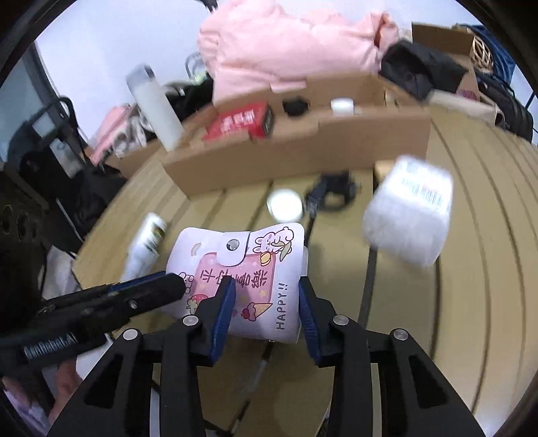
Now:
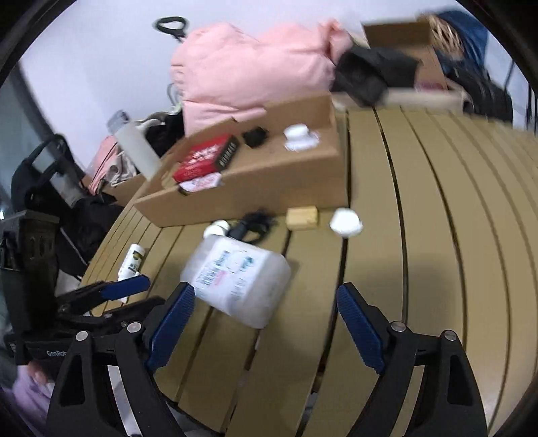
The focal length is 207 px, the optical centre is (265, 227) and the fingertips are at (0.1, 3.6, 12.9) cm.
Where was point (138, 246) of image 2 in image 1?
[158, 218]
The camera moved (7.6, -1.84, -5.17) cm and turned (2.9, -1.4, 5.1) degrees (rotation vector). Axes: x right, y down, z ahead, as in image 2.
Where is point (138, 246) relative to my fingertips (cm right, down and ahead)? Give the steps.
Match in image 1: (158, 218)
Lens distortion: too large to triangulate
Estimated depth ≈ 28.5 cm
Right of the camera ≈ -20.2 cm
Down from the camera ≈ 3.0 cm
Offset = (right, down, depth) - fingertips = (-20.2, 3.0, 28.5) - (0.1, 3.6, 12.9) = (-20.3, -0.6, 15.6) cm
Between the fingers? no
